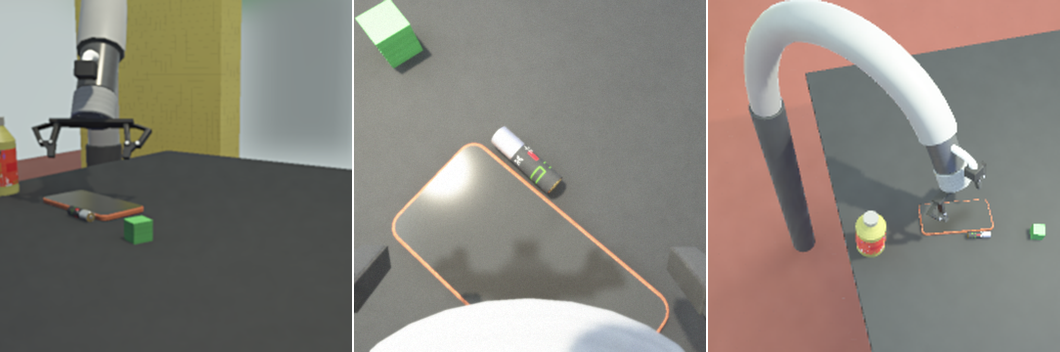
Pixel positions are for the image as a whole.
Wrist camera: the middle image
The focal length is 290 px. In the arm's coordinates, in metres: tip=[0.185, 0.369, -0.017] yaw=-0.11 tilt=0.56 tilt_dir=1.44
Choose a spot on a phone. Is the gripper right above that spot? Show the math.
Phone: pixel (514, 243)
Going straight down, the gripper lands at: (528, 254)
Error right in the image ≈ -0.009 m
Error up in the image ≈ 0.006 m
Image right, in the arm's axes = (cos(yaw), sin(yaw)) = (cos(-0.11), sin(-0.11)) = (0.994, -0.110)
Image up, in the arm's axes = (-sin(yaw), cos(yaw)) = (0.110, 0.994)
Move = error right * image right + error up * image up = -0.009 * (0.994, -0.110) + 0.006 * (0.110, 0.994) = (-0.008, 0.007) m
Target = tip + move = (0.185, 0.369) + (-0.008, 0.007) = (0.177, 0.376) m
Length of the move = sqrt((-0.008)^2 + 0.007^2) = 0.011 m
Lined up (within 0.02 m)? 0.011 < 0.02, so yes
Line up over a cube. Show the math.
Cube: pixel (390, 32)
Going straight down, the gripper lands at: (528, 254)
Error right in the image ≈ -0.091 m
Error up in the image ≈ 0.139 m
Image right, in the arm's axes = (cos(yaw), sin(yaw)) = (cos(-0.11), sin(-0.11)) = (0.994, -0.110)
Image up, in the arm's axes = (-sin(yaw), cos(yaw)) = (0.110, 0.994)
Move = error right * image right + error up * image up = -0.091 * (0.994, -0.110) + 0.139 * (0.110, 0.994) = (-0.075, 0.148) m
Target = tip + move = (0.185, 0.369) + (-0.075, 0.148) = (0.110, 0.517) m
Length of the move = sqrt((-0.075)^2 + 0.148^2) = 0.166 m
Lined up before moving (within 0.02 m)? 0.166 >= 0.02, so no
